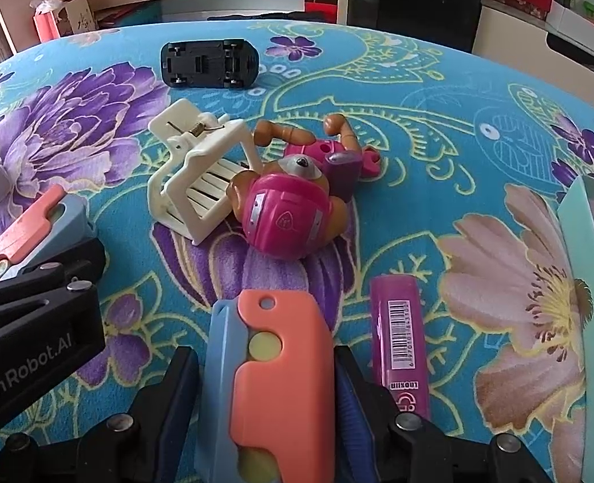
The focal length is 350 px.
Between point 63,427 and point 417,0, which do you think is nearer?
point 63,427

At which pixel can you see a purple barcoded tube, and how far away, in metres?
(399,349), 0.112 metres

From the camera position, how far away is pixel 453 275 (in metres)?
0.14

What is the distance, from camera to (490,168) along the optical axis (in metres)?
0.18

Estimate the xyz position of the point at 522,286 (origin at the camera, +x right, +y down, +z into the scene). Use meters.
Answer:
(0.105, 0.018, 0.137)

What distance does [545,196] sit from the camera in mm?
174

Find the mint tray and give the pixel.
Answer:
(587, 309)

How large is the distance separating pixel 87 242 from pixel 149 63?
0.648ft

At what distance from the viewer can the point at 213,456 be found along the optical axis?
3.21 inches

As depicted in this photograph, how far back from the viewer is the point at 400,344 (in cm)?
11.3

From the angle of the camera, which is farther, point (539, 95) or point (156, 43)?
point (156, 43)

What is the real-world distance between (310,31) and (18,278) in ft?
0.93

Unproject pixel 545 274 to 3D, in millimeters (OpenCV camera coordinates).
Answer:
(123, 13, 141)

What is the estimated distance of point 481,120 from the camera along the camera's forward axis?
0.21 m

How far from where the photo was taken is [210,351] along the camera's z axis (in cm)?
10.4

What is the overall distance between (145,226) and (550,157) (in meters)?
0.26

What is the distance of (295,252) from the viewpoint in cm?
13.0

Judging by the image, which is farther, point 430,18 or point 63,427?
point 430,18

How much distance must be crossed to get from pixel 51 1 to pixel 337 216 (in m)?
1.44
